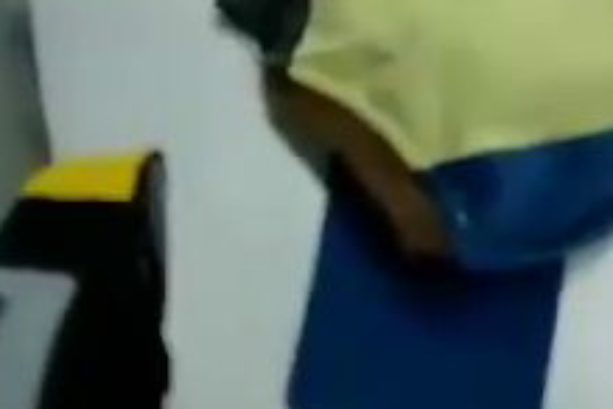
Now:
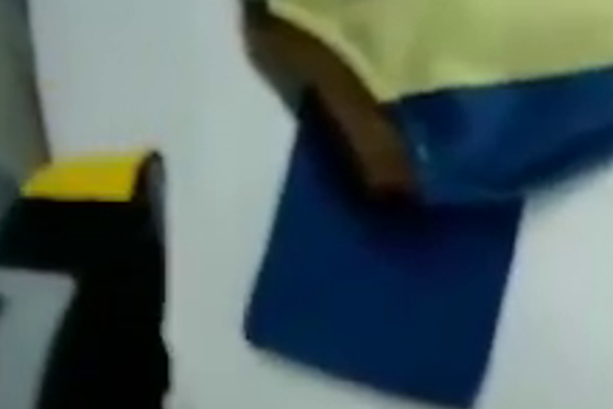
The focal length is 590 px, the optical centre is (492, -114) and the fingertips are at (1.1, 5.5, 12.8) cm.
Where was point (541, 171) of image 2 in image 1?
[579, 231]
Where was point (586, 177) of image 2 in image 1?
out of view
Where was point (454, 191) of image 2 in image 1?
[495, 256]
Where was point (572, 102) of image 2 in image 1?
[606, 160]
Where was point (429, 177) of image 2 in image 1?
[468, 243]
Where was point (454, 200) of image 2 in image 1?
[496, 265]
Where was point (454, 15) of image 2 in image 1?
[480, 76]
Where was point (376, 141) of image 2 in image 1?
[408, 206]
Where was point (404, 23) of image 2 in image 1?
[431, 87]
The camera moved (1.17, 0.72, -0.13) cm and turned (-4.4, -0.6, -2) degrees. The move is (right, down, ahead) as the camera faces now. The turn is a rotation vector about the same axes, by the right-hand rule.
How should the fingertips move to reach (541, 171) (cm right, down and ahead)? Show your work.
In image 1: (579, 231)
Lens distortion: too large to triangulate
Estimated depth: about 20.8 cm
Right of the camera: about 1.9 cm
Down from the camera: about 11.0 cm
Offset = (right, down, depth) - fingertips = (1.9, 11.0, 20.8) - (1.1, 5.5, 12.8) = (0.8, 5.5, 8.0) cm
Would closing now pinch that exact spot? no
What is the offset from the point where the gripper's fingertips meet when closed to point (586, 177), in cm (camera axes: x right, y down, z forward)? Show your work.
In image 1: out of view, so can't triangulate
Estimated depth: about 21.2 cm
Right of the camera: about 3.7 cm
Down from the camera: about 11.6 cm
Offset = (right, down, depth) - fingertips = (3.7, 11.6, 21.2) - (1.1, 5.5, 12.8) = (2.6, 6.1, 8.4) cm
Would closing now pinch that exact spot? no
